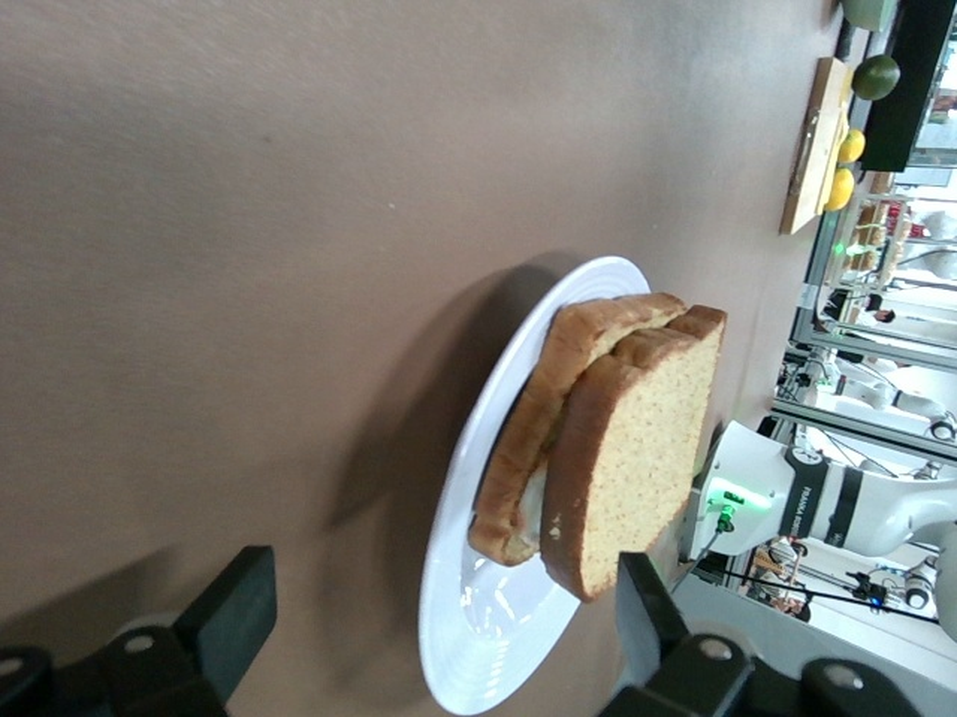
[request] remaining gripper advance to the top slice @ column 643, row 450, in centimeters?
[reply] 8.2 cm.
[request] Compared with the jaws, is the top slice @ column 643, row 450 on the left or the right?
[reply] Right.
[request] how far up or down should you move the gripper, in its own frame, to line up on the top slice @ column 643, row 450, in centimeters?
[reply] Up: 1.9 cm.
